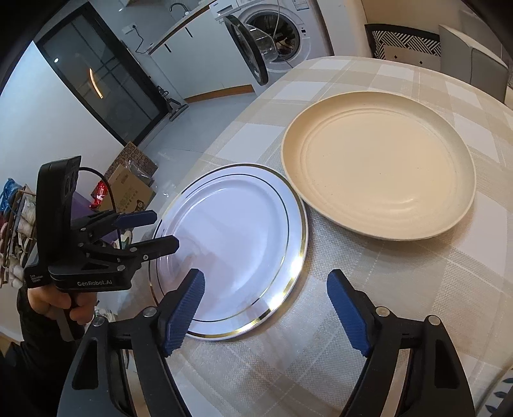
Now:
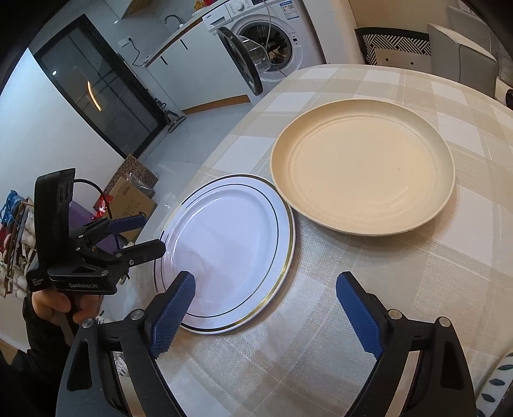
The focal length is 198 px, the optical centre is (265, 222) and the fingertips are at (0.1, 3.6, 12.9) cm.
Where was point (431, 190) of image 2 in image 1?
[451, 194]
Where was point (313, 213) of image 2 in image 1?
[328, 210]
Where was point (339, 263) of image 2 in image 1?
[355, 268]
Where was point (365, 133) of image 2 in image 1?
[381, 127]
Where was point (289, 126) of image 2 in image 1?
[300, 114]
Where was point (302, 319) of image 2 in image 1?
[313, 327]
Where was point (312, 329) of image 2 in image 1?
[323, 339]
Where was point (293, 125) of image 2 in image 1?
[305, 114]
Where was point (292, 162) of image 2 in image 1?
[304, 153]
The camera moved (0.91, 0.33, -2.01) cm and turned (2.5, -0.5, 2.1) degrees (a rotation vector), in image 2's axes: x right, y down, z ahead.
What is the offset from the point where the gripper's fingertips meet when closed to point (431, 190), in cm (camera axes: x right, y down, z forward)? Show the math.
In image 1: (451, 194)
Lens distortion: too large to triangulate
Estimated depth ≈ 13.3 cm
Right of the camera ≈ 15.4 cm
Down from the camera ≈ -2.9 cm
From the fingertips = (right, down, depth) − fingertips = (15.4, -2.9, 13.3) − (0.1, 3.6, 12.9) = (15.3, -6.5, 0.4) cm
If I closed now, would that point be between the fingertips? no
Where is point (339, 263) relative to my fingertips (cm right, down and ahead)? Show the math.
In image 1: (355, 268)
Lens distortion: too large to triangulate
Estimated depth ≈ 15.2 cm
Right of the camera ≈ 6.0 cm
Down from the camera ≈ 3.4 cm
From the fingertips = (right, down, depth) − fingertips = (6.0, 3.4, 15.2) − (0.1, 3.6, 12.9) = (5.9, -0.2, 2.3) cm
If I closed now, would that point be between the fingertips? no
